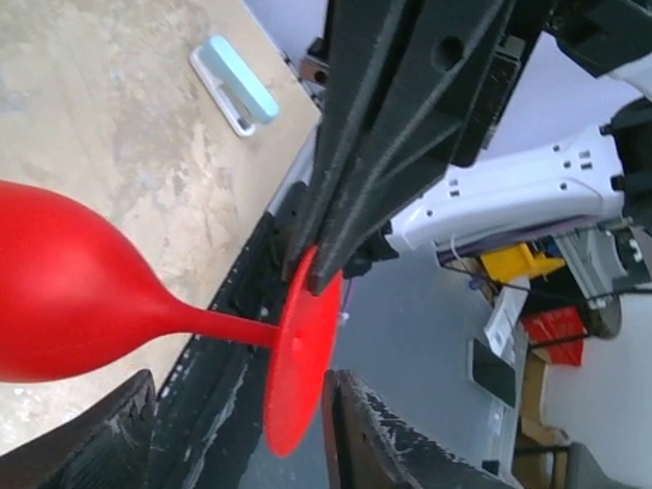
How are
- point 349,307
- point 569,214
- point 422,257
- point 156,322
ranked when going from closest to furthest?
point 156,322, point 569,214, point 349,307, point 422,257

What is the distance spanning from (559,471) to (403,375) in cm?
179.8

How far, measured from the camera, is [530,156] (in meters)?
0.518

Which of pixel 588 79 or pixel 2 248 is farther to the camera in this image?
pixel 588 79

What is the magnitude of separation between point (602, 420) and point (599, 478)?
0.462 meters

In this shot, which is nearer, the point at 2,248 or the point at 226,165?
the point at 2,248

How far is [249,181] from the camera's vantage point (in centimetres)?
66.7

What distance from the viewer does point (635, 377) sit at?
2780 mm

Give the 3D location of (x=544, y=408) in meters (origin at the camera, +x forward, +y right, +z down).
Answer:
(2.896, 1.032, 0.780)

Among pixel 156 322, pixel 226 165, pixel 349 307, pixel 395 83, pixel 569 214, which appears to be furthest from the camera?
pixel 349 307

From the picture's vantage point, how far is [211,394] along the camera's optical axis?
1.779ft

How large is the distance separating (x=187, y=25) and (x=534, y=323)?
2157mm

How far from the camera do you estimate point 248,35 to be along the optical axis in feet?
2.414

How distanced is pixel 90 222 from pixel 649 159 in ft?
1.395

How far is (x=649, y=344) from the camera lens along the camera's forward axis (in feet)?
9.368

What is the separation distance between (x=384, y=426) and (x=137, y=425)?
0.046 metres

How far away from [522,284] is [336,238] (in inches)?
36.64

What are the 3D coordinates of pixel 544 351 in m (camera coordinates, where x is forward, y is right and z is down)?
(3.017, 1.068, 0.532)

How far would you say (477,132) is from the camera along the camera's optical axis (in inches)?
8.77

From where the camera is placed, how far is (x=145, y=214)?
1.784ft

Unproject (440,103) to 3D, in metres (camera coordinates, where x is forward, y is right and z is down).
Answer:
(0.213, 0.039, -0.048)

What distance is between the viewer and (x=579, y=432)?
108.08 inches

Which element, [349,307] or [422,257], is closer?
[349,307]
